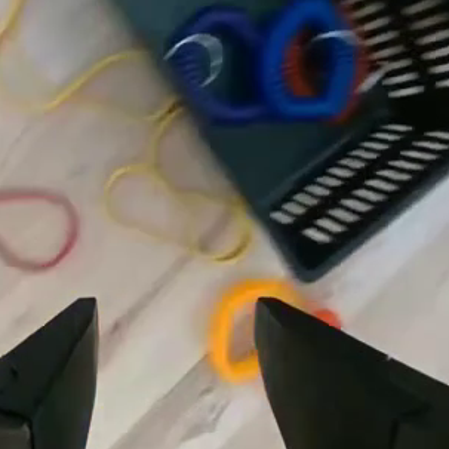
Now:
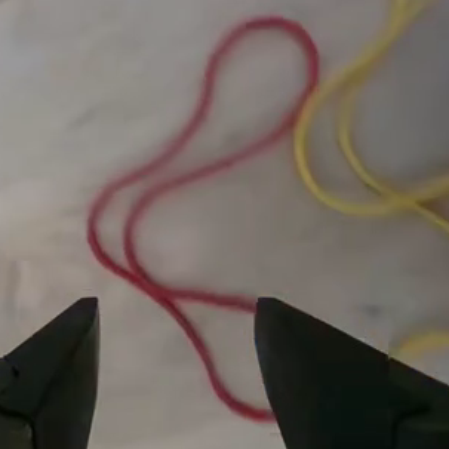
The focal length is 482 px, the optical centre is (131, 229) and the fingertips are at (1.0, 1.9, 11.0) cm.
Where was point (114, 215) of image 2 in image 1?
out of view
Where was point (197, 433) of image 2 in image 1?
[11, 300]
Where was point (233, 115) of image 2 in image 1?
out of view
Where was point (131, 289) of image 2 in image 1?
out of view
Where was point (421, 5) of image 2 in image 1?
out of view
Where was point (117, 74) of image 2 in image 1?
out of view
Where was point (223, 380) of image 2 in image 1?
[12, 253]
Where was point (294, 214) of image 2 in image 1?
[10, 123]
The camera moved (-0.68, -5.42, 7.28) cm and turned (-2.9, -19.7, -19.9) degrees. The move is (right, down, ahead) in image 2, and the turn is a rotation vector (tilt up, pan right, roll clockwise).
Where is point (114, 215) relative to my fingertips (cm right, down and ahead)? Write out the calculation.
Same point in image 1: out of view, so can't triangulate
Depth by eye ≈ 14.7 cm
Right of the camera = (x - centre x) × depth / focal length = (114 - 131) × 14.7 / 482 = -0.5 cm
Down from the camera = (y - centre y) × depth / focal length = (215 - 229) × 14.7 / 482 = -0.4 cm
Offset = (right, down, depth) - fingertips = (-0.5, -0.4, 14.7) - (1.0, 1.9, 11.0) = (-1.5, -2.3, 3.7) cm
Is that point where the fingertips would close? no
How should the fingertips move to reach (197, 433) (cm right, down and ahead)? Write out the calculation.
Same point in image 1: (11, 300)
Lens distortion: small
With the camera's turn undone = (11, 300) rotated by (2.9, 19.7, 19.9) degrees = (164, 258)
Disparity in y = 258 - 433 = -175 px
Pixels from centre = 258 - 229 = 29 px
Depth = (focal length × move down - pixels from centre × move ahead) / disparity = (482 × (-5.42) - 29 × 7.28) / (-175) = (-2612.44 - 211.12) / (-175) = -2823.56 / (-175) = 16.1 cm
Right of the camera = (x - centre x) × depth / focal length = (197 - 131) × 16.1 / 482 = 2.2 cm
Down from the camera = (y - centre y) × depth / focal length = (433 - 229) × 16.1 / 482 = 6.8 cm
Offset = (right, down, depth) - fingertips = (2.2, 6.8, 16.1) - (1.0, 1.9, 11.0) = (1.2, 4.9, 5.1) cm
Is that point where the fingertips would close? no
